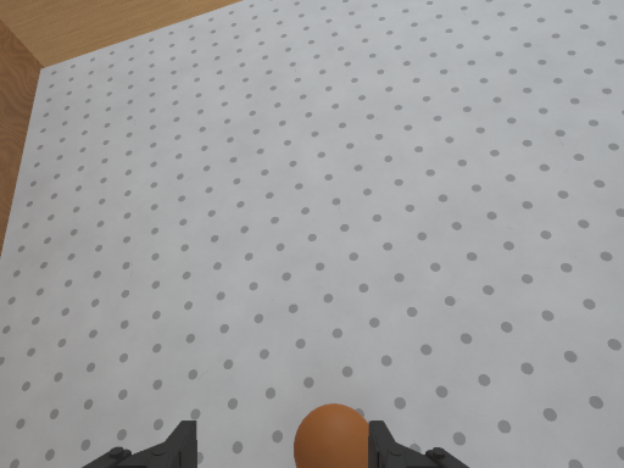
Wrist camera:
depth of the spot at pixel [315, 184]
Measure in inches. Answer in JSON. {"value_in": 16.9}
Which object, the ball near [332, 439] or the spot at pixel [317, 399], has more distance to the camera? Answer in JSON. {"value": "spot at pixel [317, 399]"}
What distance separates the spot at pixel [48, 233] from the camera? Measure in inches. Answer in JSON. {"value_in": 18.6}
